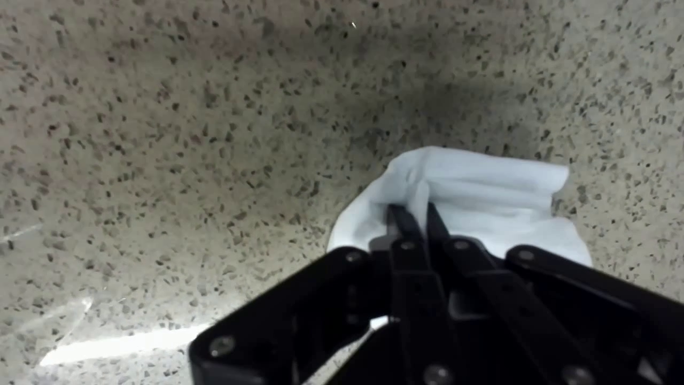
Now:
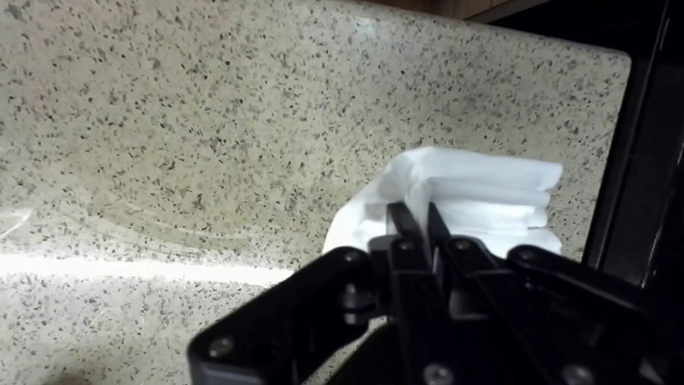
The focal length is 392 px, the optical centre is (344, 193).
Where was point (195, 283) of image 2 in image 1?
hidden
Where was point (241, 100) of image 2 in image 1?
[404, 62]
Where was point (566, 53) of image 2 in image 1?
out of view
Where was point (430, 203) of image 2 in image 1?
moved
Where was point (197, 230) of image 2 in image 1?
hidden
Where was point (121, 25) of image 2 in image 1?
out of view
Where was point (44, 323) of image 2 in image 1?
out of view
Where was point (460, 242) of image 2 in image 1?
on the gripper
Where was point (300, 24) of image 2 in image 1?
out of view
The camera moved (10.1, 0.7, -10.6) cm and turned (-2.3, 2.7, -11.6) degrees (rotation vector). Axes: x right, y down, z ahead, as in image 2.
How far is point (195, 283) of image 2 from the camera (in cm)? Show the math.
Match in image 1: hidden, so can't triangulate
Depth ≈ 29.4 cm
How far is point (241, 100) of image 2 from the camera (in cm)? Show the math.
Match in image 1: (404, 62)
Lens distortion: small
With the camera's turn undone = (404, 62) rotated by (2.3, -2.7, 11.6) degrees = (413, 59)
Disparity in x = 413 − 241 = 172 px
Pixels from centre = 413 − 344 = 69 px
Depth = (focal length × move right − pixels from centre × move ahead) ÷ disparity = (392 × 10.1 − 69 × (-10.6)) ÷ 172 = (3959.2 − (-731.4)) ÷ 172 = 4690.6 ÷ 172 = 27.3 cm
